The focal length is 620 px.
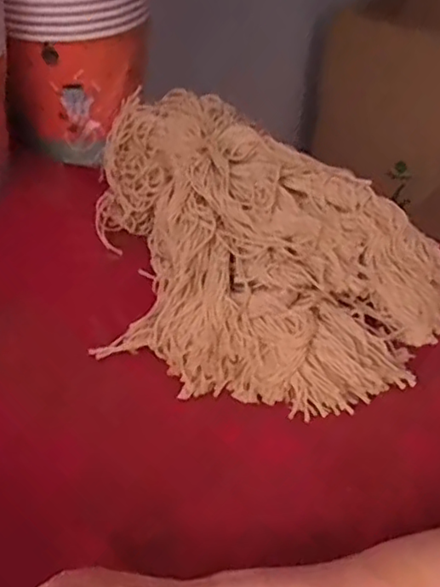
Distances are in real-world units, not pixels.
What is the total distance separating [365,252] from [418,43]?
91.8 cm

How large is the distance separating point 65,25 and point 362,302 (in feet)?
1.176

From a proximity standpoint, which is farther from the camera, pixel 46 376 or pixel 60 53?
pixel 60 53

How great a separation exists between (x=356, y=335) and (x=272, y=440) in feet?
0.324

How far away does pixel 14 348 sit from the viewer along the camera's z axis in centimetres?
45.7

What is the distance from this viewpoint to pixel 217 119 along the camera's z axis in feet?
1.927

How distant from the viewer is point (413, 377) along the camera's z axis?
0.440 m

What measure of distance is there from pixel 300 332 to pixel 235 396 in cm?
6.6

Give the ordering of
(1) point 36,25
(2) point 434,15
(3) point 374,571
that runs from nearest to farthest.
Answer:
(3) point 374,571
(1) point 36,25
(2) point 434,15

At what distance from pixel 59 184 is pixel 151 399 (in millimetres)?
300

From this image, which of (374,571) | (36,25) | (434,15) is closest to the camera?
(374,571)

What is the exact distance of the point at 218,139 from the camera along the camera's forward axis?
54.4 centimetres

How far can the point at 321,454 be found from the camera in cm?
40.4

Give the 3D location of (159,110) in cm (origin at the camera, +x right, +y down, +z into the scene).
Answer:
(-5.6, -17.0, 59.1)

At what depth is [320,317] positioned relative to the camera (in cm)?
45.5

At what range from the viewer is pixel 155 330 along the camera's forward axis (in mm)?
457

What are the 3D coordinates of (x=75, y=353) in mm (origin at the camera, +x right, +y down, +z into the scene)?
(-106, 45, 456)

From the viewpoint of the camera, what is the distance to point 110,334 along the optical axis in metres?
0.470

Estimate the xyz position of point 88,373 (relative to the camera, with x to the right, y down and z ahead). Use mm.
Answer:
(-94, 57, 443)

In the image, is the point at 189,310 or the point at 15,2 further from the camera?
the point at 15,2

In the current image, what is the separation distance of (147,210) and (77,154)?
15.6cm

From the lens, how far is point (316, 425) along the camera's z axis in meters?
0.415

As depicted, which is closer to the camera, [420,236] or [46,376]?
[46,376]
